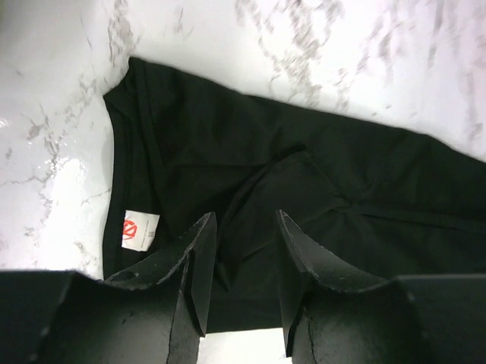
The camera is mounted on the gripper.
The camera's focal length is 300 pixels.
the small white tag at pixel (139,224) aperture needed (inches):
0.9
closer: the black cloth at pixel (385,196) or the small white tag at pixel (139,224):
small white tag
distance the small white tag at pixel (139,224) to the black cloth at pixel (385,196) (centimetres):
25.4
